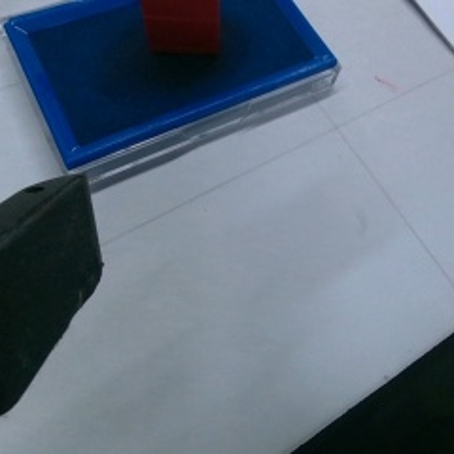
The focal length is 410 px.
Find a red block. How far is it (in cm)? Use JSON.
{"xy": [182, 21], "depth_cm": 17.7}
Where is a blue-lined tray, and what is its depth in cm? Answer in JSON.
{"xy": [133, 101], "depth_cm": 17.9}
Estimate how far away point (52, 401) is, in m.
0.147
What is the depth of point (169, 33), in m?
0.181
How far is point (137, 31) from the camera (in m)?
0.194
